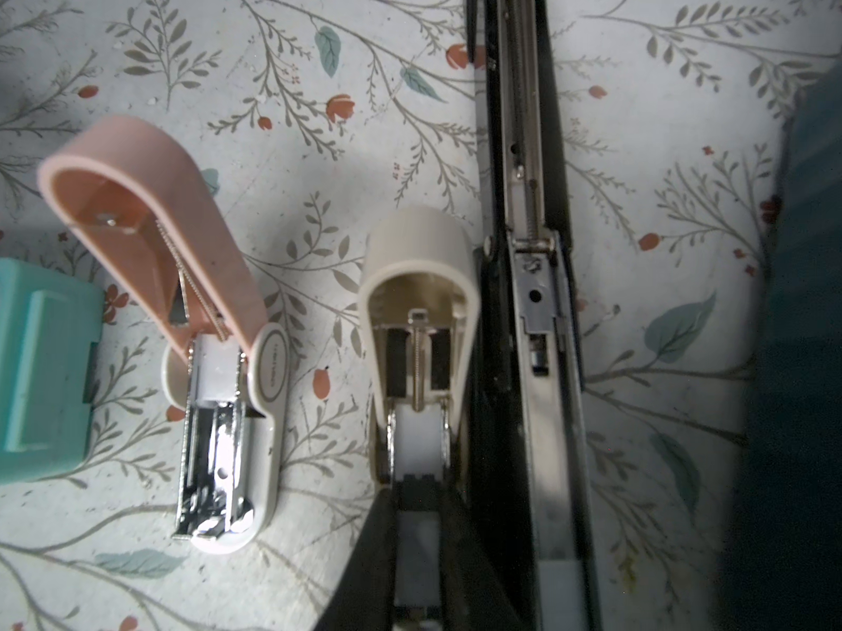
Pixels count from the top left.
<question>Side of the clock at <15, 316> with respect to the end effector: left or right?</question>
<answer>Left</answer>
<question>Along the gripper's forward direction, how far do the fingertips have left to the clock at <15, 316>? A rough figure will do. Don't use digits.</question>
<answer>Twenty-eight millimetres</answer>
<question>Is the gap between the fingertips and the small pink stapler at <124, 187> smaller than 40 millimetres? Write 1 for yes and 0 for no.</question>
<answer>0</answer>
